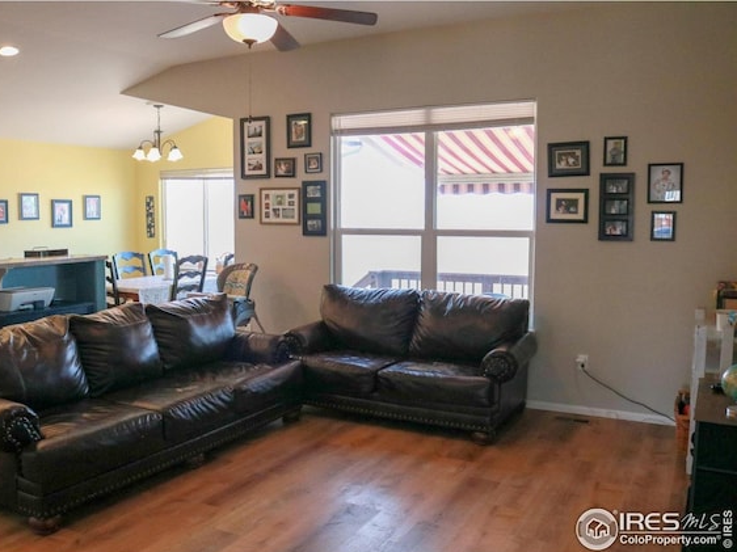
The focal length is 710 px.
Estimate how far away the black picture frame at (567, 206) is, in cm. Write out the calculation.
Edge pixels: (546, 206), (588, 206)
True size ≈ 29.1 cm
Size in pixels = 588 - 546 = 42 px
Depth = focal length × true size / size in pixels = 710 × 29.1 / 42 = 491.9 cm
